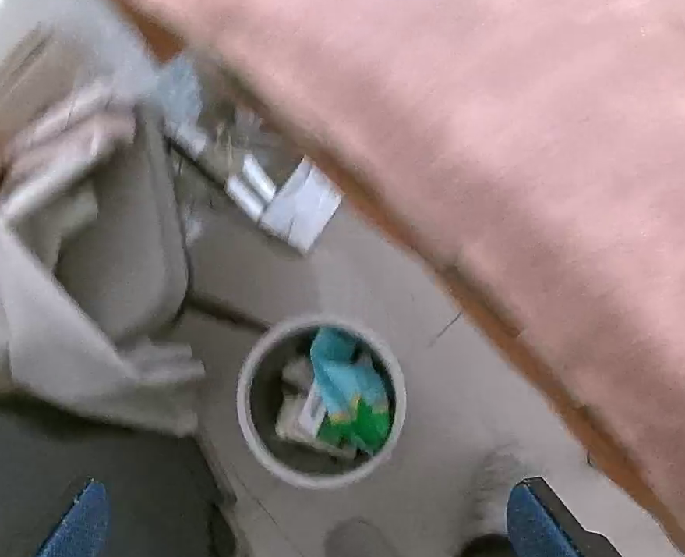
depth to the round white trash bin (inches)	26.7
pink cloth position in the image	x=584, y=142
